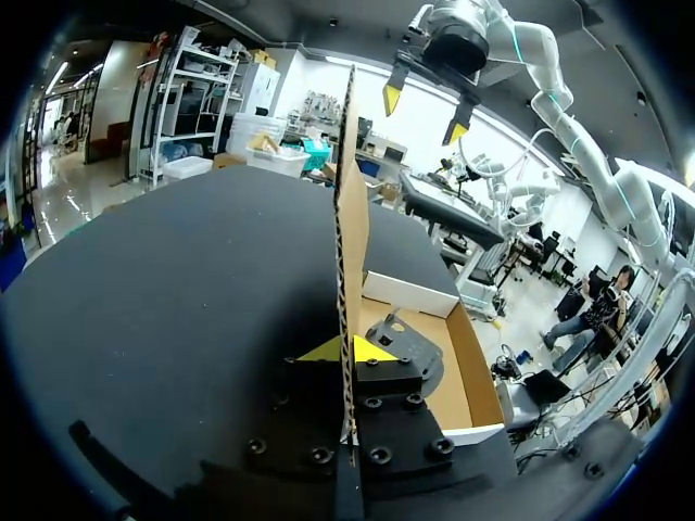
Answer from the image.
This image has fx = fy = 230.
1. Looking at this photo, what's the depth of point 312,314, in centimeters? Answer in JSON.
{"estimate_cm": 24.1}
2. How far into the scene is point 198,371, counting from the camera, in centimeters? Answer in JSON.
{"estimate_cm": 13.7}
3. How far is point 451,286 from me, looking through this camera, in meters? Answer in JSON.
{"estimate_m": 0.403}
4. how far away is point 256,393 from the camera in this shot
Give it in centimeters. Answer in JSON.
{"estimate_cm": 14.5}
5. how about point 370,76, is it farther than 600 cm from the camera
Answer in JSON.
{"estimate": false}
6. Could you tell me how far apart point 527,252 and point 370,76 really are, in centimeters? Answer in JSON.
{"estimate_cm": 452.5}
